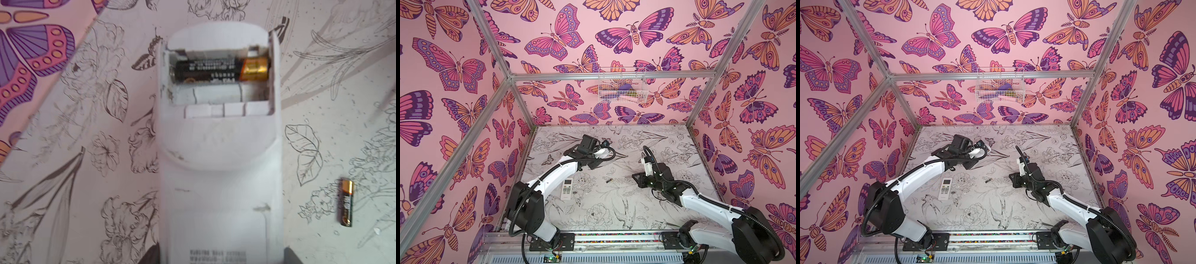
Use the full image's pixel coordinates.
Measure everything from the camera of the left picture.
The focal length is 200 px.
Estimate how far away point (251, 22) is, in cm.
26.4
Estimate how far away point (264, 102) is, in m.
0.085
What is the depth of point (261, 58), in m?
0.090
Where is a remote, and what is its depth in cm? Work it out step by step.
Position in the image: (217, 187)
Opposite edges: (160, 176), (282, 173)
Size in the image = sqrt((282 - 160)^2 + (176 - 173)^2) = 122 px
Real size: about 5.3 cm
Depth = focal length * real size / size in the image = 200 * 5.3 / 122 = 8.7 cm
